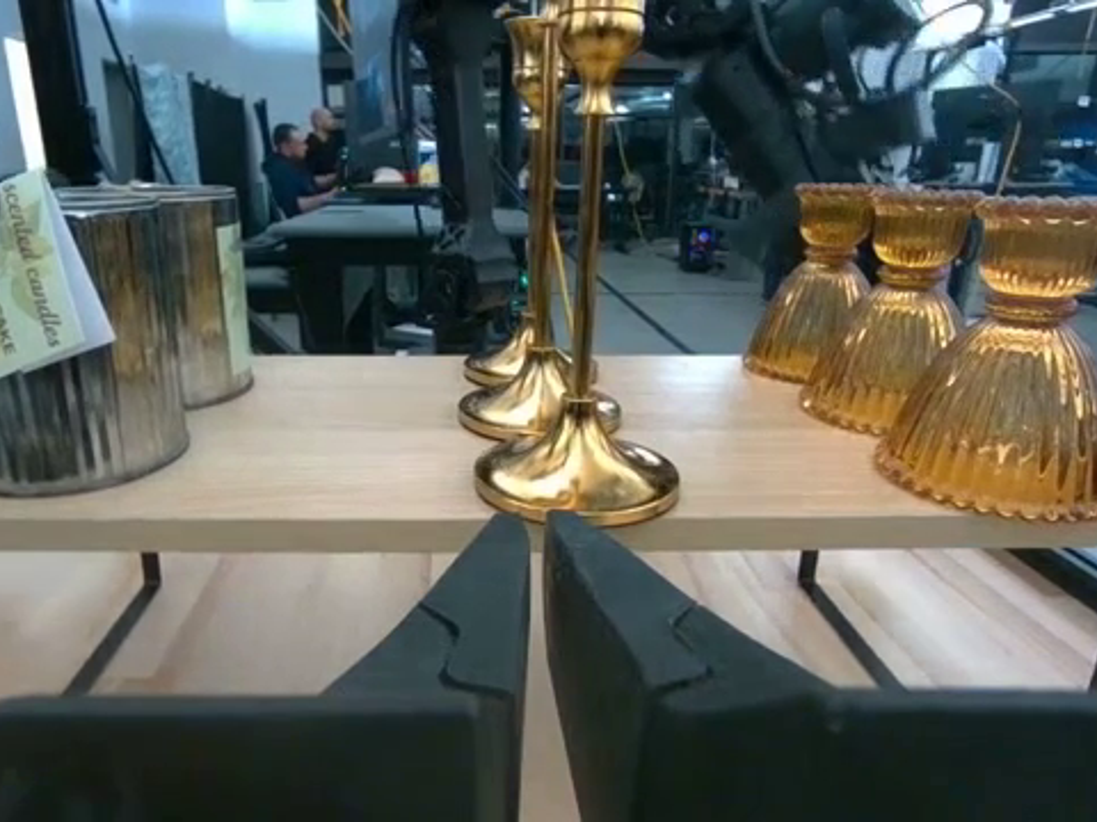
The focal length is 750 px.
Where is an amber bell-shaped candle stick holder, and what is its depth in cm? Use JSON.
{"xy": [999, 446], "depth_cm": 23.4}
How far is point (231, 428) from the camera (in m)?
0.301
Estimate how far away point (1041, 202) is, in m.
0.221
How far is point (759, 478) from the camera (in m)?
0.255
